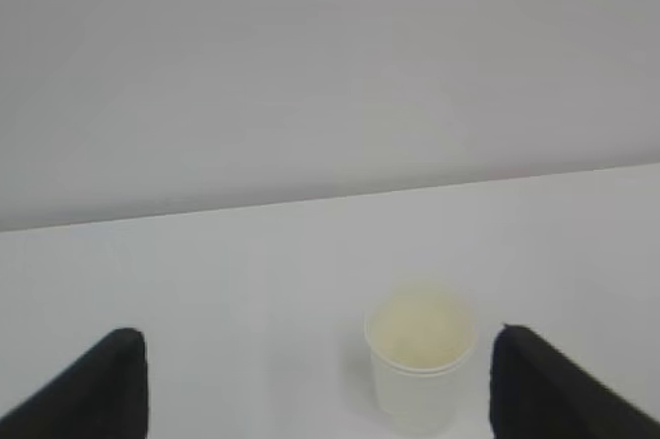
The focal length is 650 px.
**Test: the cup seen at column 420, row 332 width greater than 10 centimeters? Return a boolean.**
False

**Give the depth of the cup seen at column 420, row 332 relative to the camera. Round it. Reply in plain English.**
The z-distance from the camera to the cup seen at column 420, row 332 is 0.44 meters.

